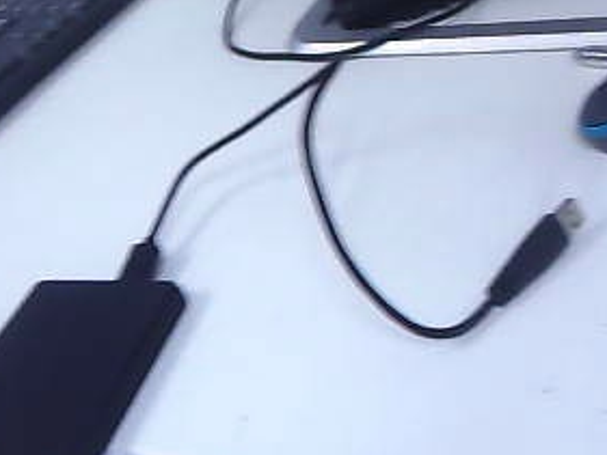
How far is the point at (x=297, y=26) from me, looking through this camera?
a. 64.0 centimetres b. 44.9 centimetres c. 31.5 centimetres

a.

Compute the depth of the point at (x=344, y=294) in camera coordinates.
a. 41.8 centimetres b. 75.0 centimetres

a.

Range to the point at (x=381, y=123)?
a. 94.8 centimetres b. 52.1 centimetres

b.

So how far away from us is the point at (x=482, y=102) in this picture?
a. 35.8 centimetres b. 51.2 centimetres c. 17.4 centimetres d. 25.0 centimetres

b.

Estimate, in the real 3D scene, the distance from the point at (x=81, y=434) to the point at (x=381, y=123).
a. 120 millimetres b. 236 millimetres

b.

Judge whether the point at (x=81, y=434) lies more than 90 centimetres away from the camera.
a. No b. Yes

a.

